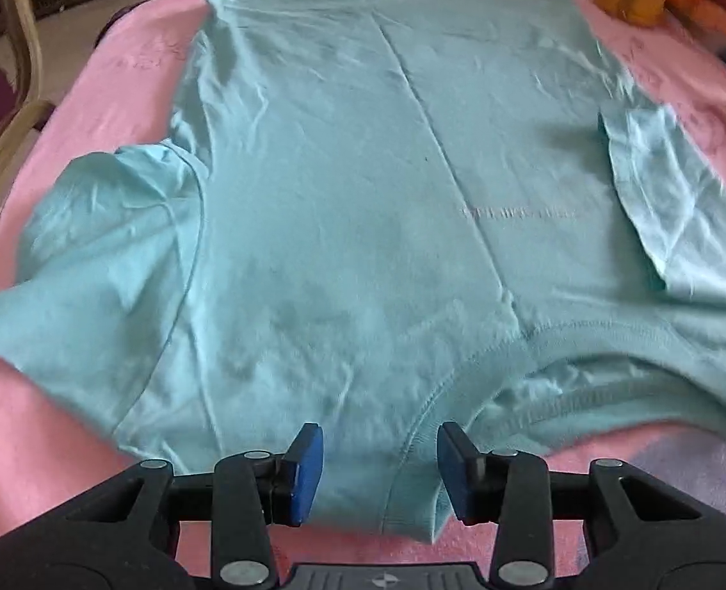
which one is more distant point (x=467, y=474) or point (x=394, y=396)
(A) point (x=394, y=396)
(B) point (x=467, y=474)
(A)

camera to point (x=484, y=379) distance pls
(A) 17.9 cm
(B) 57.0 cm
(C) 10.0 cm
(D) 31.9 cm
(A)

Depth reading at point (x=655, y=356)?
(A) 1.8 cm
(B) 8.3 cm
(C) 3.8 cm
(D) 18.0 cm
(D)

